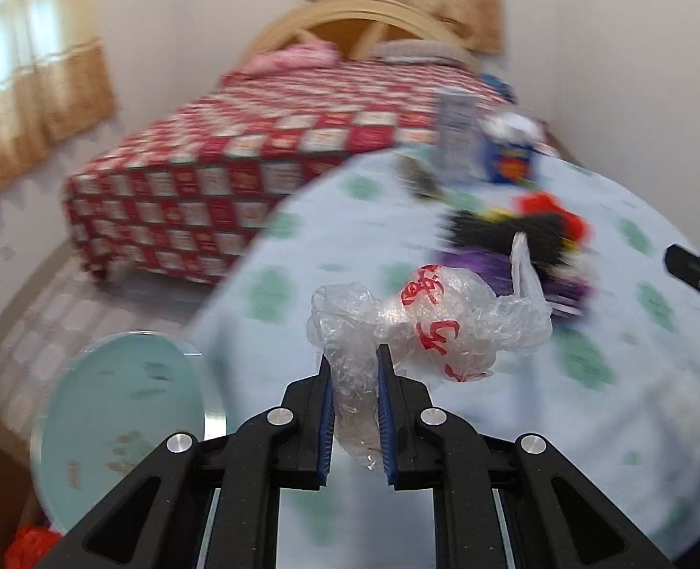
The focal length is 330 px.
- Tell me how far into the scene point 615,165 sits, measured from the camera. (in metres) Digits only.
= 1.239
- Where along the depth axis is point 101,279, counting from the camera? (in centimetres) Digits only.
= 123.3
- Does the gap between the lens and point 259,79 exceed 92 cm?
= yep
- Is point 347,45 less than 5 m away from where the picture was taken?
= yep
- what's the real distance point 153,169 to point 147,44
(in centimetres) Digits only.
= 214.9
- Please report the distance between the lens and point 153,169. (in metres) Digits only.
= 0.752
